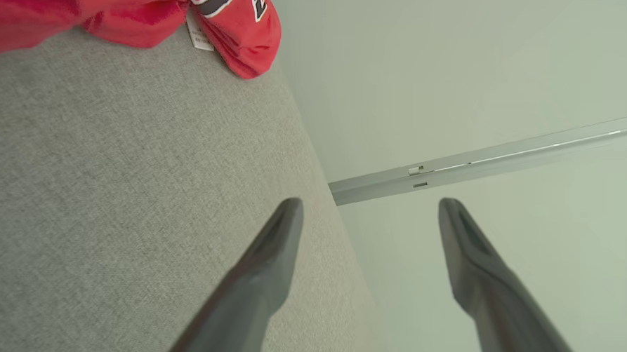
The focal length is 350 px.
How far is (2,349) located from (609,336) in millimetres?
1347

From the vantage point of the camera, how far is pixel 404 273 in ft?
3.147

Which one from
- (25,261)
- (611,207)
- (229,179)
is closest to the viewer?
(25,261)

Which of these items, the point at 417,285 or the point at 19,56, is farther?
the point at 417,285

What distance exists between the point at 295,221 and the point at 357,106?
693 millimetres

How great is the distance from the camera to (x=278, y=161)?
0.362 metres

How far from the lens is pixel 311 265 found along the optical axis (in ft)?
1.228

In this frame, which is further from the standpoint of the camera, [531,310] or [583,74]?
[583,74]

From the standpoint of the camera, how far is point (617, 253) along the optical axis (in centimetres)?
78.9

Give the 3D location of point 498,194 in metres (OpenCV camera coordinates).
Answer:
(0.457, 0.045, 0.798)

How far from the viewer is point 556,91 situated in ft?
2.151

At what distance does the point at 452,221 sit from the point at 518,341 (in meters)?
0.036

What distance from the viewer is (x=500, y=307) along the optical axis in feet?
0.215

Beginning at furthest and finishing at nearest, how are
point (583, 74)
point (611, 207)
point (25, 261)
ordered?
point (611, 207) > point (583, 74) > point (25, 261)

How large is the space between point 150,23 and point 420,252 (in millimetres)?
864

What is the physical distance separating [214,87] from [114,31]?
10.4cm

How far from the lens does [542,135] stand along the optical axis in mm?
703

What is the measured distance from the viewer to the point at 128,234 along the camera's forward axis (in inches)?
7.53

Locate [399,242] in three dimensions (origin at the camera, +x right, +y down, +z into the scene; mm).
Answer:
(238, 184, 918)

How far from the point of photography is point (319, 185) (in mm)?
475

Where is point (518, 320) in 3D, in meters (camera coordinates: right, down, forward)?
(0.040, 0.028, 0.062)

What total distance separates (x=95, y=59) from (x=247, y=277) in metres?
0.177

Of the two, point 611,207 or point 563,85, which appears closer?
point 563,85
